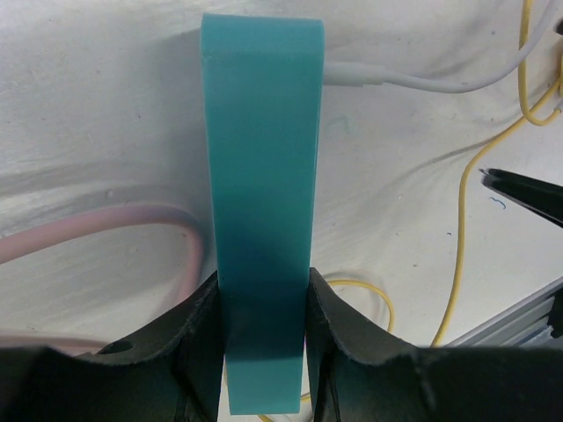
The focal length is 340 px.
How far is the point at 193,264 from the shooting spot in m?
0.161

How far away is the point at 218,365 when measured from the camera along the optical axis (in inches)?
4.33

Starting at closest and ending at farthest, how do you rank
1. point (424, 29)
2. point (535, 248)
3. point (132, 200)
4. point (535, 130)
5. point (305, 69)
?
point (305, 69)
point (132, 200)
point (424, 29)
point (535, 130)
point (535, 248)

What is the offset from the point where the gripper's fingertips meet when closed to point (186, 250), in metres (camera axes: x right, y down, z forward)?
(-0.038, -0.008, 0.008)

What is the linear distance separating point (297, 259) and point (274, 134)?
0.042 m

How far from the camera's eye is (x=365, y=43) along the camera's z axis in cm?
14.8

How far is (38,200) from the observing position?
123mm

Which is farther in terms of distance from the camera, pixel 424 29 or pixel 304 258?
pixel 424 29

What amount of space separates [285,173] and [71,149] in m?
0.080

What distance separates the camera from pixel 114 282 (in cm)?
14.8

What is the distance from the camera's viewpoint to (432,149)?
19.2 centimetres

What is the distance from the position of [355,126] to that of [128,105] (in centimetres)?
9.9

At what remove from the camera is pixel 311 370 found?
10.6 centimetres

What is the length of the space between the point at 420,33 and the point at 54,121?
15.5cm

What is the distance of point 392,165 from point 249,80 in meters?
0.120

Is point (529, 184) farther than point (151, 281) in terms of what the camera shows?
No

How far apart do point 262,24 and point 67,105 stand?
2.97 inches

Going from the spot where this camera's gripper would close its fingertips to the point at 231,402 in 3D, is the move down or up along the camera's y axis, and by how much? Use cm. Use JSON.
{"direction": "down", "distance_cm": 5.5}

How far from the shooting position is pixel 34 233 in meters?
0.127

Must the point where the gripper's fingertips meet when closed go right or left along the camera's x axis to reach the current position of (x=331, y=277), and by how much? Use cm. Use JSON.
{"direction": "right", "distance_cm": 3.4}

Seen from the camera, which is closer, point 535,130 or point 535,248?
point 535,130

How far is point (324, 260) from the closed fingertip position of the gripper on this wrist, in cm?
5.5

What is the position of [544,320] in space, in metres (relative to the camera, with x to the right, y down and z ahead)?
(0.275, 0.114, 0.363)

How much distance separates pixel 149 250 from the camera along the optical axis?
14.9 cm

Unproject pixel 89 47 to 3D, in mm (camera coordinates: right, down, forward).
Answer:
(-64, -54, 110)

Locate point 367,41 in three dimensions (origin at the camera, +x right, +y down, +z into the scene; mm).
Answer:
(35, -75, 148)

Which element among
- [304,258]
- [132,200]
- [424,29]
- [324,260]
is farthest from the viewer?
[324,260]
